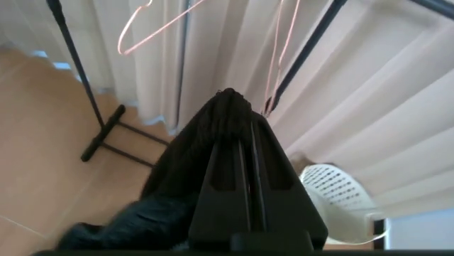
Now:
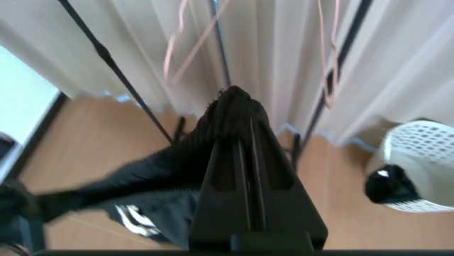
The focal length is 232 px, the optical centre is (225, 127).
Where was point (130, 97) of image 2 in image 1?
[70, 66]
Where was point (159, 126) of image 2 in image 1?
[95, 105]
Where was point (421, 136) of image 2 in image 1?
[327, 178]
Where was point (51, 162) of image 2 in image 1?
out of view
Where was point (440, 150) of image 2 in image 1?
[338, 193]
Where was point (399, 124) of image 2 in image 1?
[314, 163]
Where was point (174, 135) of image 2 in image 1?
[108, 122]
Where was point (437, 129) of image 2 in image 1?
[339, 175]
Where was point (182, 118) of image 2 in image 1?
[123, 108]
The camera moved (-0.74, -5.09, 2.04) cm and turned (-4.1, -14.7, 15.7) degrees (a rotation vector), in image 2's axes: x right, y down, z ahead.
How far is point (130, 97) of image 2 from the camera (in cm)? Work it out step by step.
Match in image 1: (70, 66)
Lens distortion: small
Without the rotation = (70, 66) rotated by (4.1, 14.7, -15.7) degrees = (132, 89)
Parallax in y = 89 - 97 = -8 px, too small to triangulate
Depth by eye ~ 165.2 cm
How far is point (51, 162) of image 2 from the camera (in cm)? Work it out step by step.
Match in image 1: out of view, so can't triangulate
Depth by eye ~ 157.8 cm
